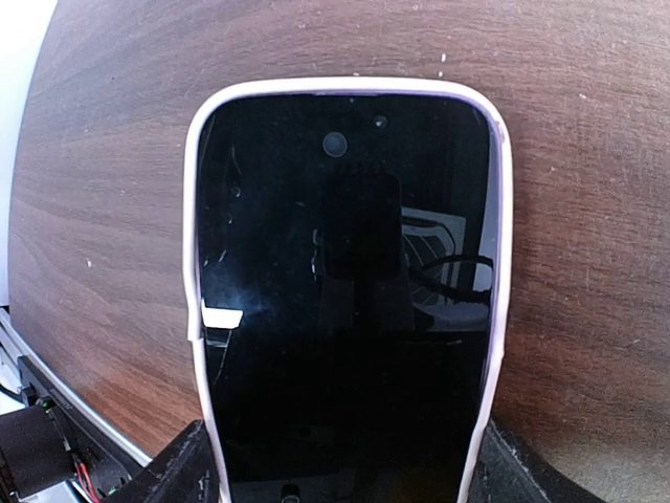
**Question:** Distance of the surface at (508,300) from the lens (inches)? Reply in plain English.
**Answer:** Seen from the camera, the surface at (508,300) lies at a depth of 3.3 inches.

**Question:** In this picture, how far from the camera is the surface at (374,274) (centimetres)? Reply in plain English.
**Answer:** Along the camera's viewing axis, the surface at (374,274) is 8.5 centimetres out.

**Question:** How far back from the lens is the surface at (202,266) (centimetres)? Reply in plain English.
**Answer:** The surface at (202,266) sits 8.0 centimetres from the camera.

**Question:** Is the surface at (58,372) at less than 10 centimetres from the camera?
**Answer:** no

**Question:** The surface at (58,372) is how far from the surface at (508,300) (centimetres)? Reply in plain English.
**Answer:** A straight line from the surface at (508,300) to the surface at (58,372) would be 29.6 centimetres long.

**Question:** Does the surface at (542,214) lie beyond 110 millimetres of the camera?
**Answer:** no

